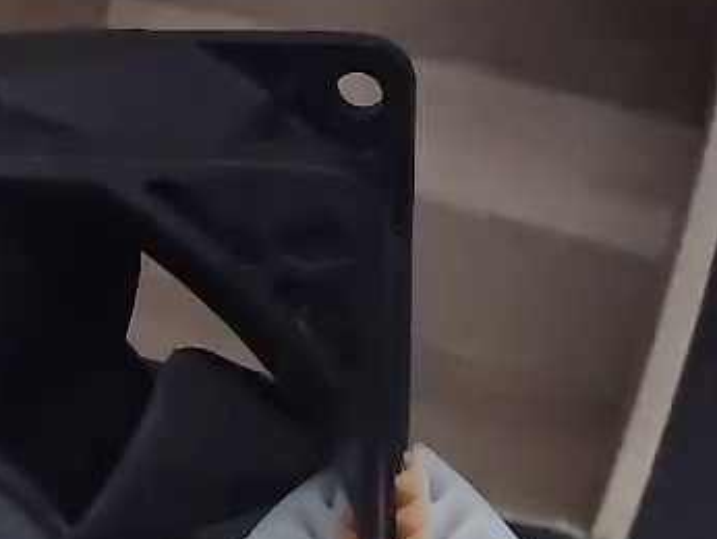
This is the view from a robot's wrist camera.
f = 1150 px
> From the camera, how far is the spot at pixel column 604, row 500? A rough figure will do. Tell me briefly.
Roughly 8 inches.
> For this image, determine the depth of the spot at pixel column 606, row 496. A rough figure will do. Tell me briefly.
8 inches or so.
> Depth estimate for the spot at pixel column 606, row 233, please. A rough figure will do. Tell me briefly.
11 inches or so.
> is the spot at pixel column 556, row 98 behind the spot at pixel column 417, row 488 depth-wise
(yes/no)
Yes.
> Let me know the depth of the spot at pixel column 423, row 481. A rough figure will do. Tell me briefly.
Estimated at 5 inches.
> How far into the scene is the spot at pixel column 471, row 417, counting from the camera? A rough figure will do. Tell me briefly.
11 inches.
